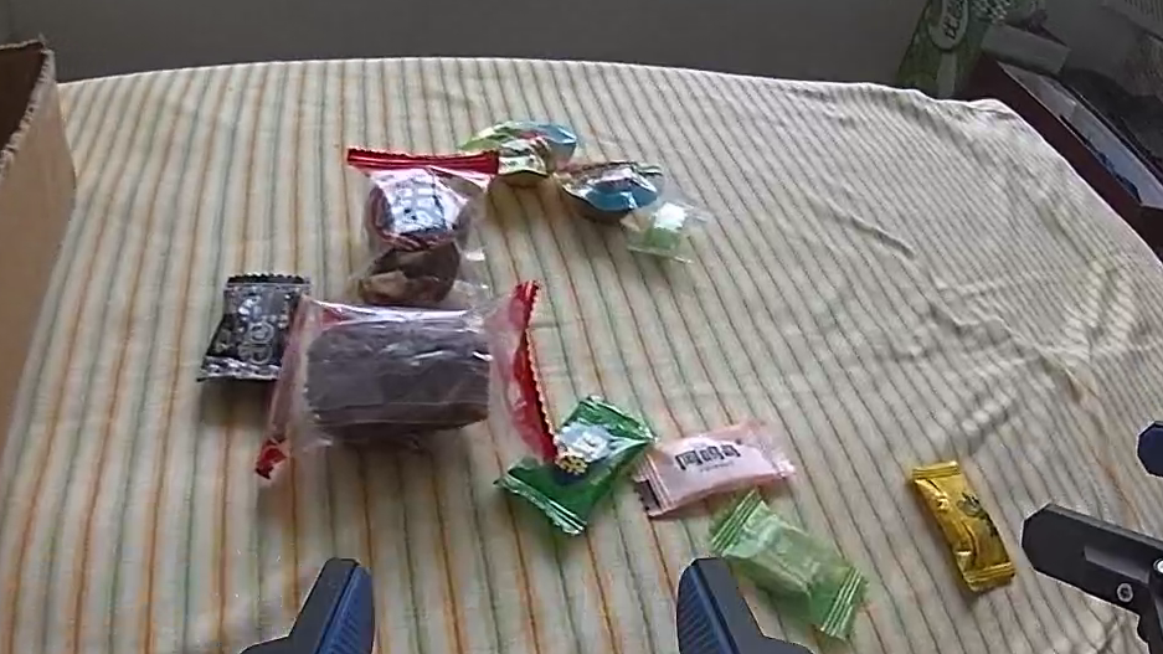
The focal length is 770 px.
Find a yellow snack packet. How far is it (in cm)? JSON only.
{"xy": [977, 549], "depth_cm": 20.0}
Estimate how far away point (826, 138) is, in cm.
37.6
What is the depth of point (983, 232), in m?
0.350
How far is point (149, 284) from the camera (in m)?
0.232
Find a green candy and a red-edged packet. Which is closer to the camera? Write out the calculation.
Green candy: at (598, 442), depth: about 21.1 cm
Red-edged packet: at (370, 375), depth: about 18.5 cm
Compare the depths: 18.5 < 21.1
Closer to the camera: red-edged packet
